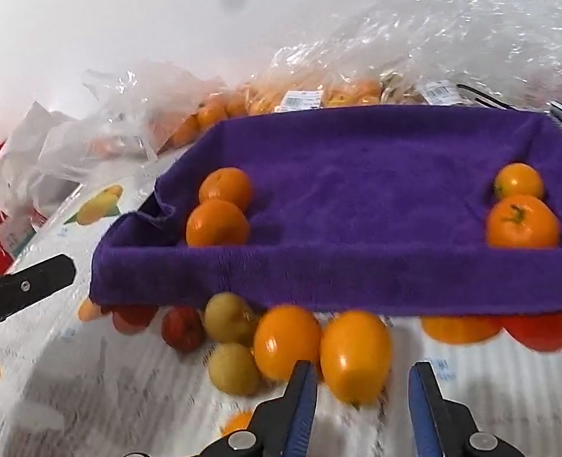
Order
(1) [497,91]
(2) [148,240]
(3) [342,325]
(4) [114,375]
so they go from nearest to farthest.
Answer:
(3) [342,325], (4) [114,375], (2) [148,240], (1) [497,91]

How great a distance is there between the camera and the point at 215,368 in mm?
156

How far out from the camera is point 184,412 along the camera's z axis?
0.527 ft

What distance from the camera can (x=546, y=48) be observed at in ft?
1.059

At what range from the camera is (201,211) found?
0.224 meters

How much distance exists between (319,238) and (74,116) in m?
0.659

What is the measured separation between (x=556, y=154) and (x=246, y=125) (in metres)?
0.288

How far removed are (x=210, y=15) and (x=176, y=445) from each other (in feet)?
1.728

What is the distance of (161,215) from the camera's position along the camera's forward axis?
0.875 ft

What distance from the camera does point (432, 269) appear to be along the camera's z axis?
0.515 feet

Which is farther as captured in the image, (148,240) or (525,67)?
(525,67)

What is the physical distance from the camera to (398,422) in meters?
0.131

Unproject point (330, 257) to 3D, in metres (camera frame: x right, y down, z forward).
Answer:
(0.023, 0.014, 0.171)

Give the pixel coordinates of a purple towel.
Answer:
(373, 197)

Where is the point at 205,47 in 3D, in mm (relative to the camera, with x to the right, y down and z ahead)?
(-127, -275, 499)

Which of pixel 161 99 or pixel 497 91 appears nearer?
pixel 497 91

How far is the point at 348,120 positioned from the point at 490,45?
0.716 feet

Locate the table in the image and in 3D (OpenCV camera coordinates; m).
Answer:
(503,410), at (0.093, 0.077, 0.119)

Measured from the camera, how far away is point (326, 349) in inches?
5.67
